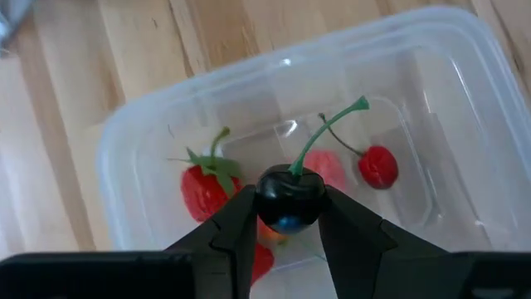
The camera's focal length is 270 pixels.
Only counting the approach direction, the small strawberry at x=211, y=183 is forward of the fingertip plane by 3cm.
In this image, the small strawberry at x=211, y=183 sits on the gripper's left.
